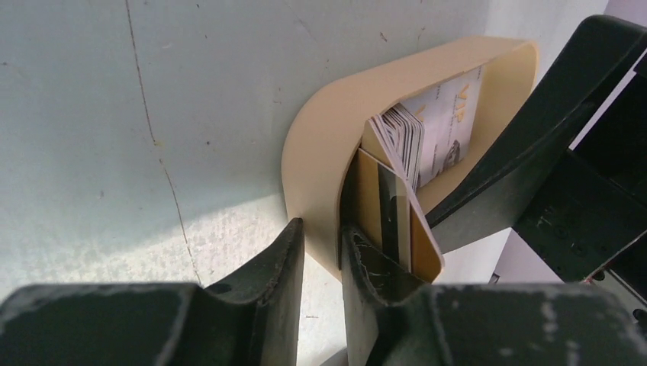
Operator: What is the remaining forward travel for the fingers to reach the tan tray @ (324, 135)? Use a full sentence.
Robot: Counting only the direction the gripper points, the tan tray is ahead of the jaw tips by 0.015 metres.
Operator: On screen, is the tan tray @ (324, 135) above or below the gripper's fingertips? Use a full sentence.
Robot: The tan tray @ (324, 135) appears above the gripper's fingertips in the photo.
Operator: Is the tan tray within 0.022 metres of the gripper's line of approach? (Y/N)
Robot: N
